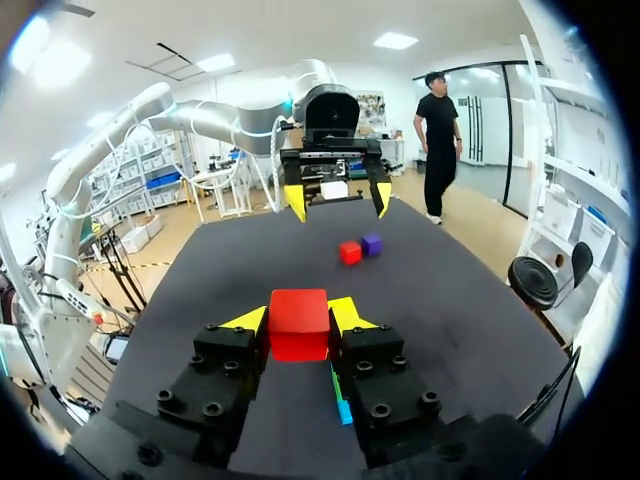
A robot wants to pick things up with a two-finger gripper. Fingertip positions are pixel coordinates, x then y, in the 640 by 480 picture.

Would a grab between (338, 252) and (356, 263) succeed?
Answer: Yes

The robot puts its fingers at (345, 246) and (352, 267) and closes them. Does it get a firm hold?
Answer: Yes

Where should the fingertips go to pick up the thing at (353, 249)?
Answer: [[337, 260], [361, 252]]

